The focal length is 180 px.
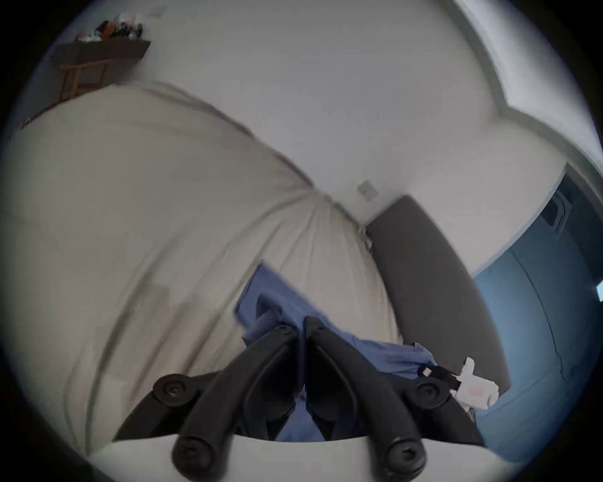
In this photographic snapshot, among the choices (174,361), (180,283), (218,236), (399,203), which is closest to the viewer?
(174,361)

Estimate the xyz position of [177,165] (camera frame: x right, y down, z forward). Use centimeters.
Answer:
(-36.8, -22.6, 41.6)

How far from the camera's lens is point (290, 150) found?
1.093m

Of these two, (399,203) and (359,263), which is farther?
(399,203)

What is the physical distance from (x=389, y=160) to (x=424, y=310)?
1.032 meters

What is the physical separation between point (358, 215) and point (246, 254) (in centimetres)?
122.4

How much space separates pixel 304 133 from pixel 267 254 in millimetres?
900

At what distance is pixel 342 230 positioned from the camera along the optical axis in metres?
1.114

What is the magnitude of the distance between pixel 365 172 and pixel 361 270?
2.393 ft

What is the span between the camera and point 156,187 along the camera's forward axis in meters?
0.332

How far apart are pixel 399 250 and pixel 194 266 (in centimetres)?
118.7

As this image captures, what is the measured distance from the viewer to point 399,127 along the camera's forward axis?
95.1cm

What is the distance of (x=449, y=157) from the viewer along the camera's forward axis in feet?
3.423

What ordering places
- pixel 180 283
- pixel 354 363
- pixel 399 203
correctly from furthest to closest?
pixel 399 203 > pixel 180 283 > pixel 354 363

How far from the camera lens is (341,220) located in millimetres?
1243

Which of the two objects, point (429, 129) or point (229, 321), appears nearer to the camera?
point (229, 321)

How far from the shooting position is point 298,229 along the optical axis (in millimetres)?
710

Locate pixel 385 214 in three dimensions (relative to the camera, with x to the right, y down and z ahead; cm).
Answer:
(69.5, -22.7, 137.3)

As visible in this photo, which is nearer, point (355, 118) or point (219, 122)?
point (219, 122)

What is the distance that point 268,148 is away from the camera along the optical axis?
1055mm

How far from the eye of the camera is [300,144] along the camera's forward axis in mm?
1066

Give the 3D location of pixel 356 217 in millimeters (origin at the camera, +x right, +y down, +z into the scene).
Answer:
(465, -209, 1472)

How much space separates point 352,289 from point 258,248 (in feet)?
1.522
